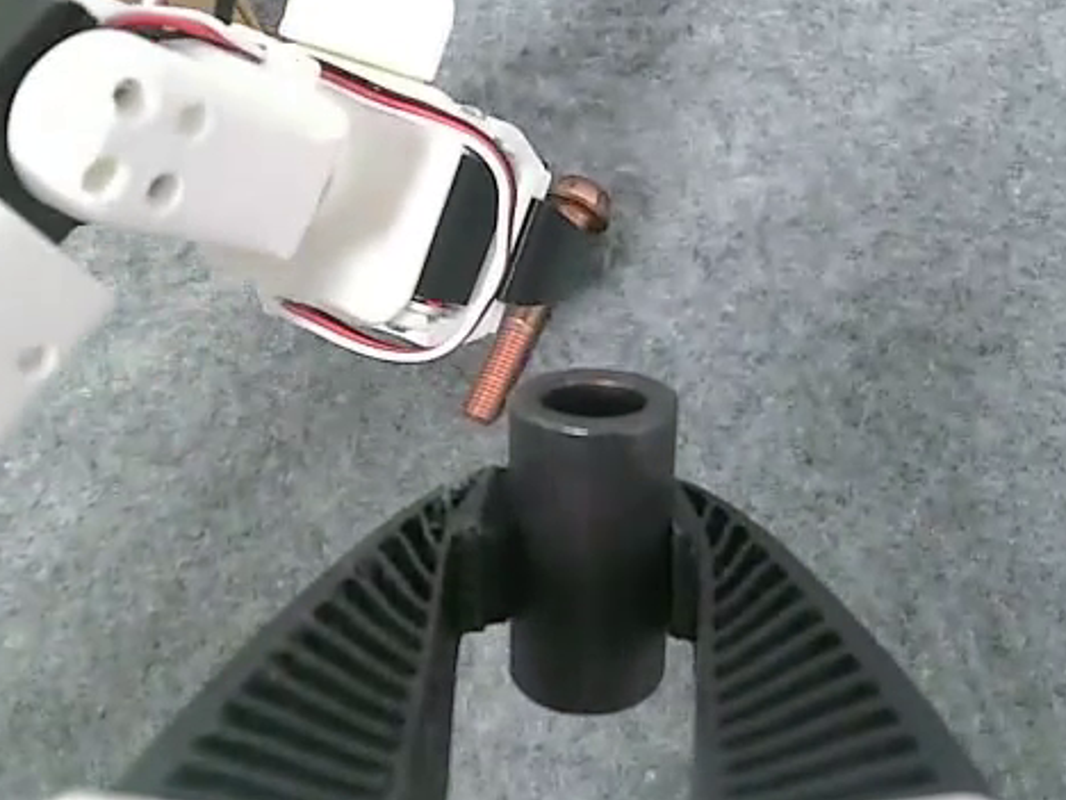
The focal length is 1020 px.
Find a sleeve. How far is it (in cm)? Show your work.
Location: (586, 586)
Opposite edges: (592, 370), (592, 714)
Apparent span = 714 - 370 = 344 px
Physical span: about 4.2 cm
Distance = focal length * physical span / apparent span = 1020 * 4.2 / 344 = 12.5 cm
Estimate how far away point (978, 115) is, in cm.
31.0
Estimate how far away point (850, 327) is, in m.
0.288
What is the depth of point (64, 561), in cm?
28.1
